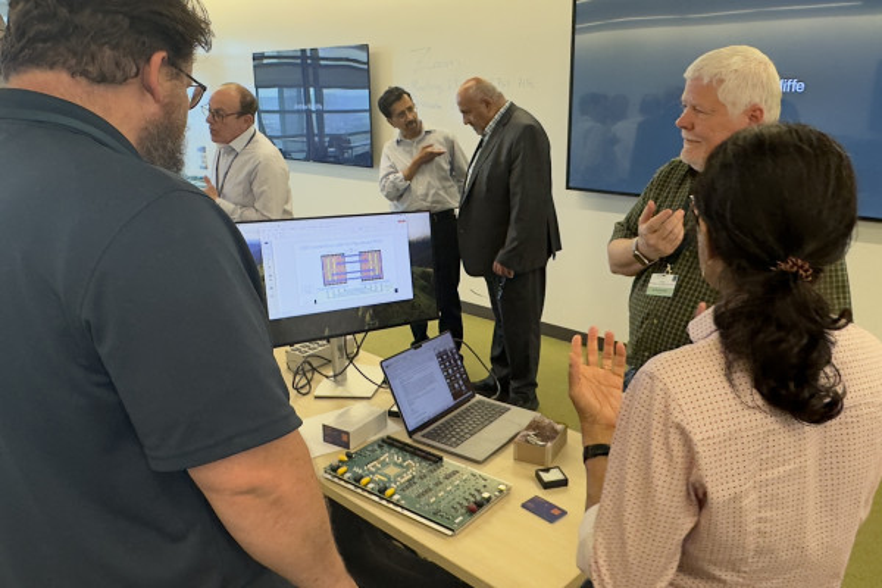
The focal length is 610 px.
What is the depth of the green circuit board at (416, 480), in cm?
127.6
